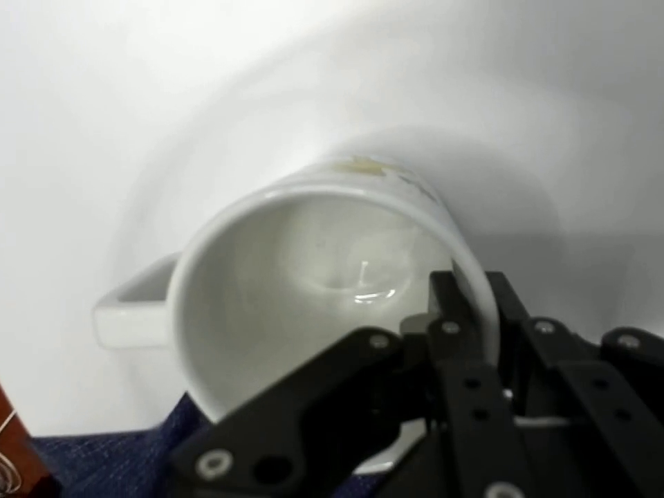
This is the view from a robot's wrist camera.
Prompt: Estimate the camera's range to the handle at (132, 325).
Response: 160 mm

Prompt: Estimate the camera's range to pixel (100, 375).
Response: 257 mm

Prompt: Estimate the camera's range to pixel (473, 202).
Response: 216 mm

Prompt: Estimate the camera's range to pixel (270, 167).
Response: 217 mm

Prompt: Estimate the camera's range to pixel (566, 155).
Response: 206 mm

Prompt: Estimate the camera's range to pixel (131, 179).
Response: 222 mm

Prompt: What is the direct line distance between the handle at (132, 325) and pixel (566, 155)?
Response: 177 mm

